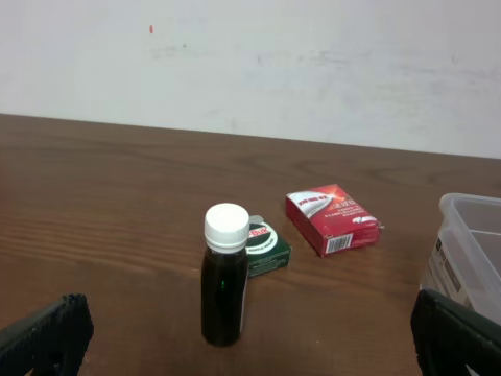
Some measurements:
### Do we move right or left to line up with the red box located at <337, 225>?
right

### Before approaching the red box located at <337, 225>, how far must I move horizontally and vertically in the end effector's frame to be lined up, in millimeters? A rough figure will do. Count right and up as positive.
98, -117

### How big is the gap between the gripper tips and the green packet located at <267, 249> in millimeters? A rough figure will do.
231

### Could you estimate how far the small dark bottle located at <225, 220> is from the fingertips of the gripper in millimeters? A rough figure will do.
121

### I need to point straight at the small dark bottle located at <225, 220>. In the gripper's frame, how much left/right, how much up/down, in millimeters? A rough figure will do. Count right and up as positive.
-10, -41

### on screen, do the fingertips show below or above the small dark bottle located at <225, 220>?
below

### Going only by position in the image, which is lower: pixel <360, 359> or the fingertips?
pixel <360, 359>

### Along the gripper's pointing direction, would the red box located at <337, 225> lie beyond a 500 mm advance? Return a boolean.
false

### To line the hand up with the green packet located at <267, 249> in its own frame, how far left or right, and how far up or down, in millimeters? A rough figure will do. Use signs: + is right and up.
24, -122

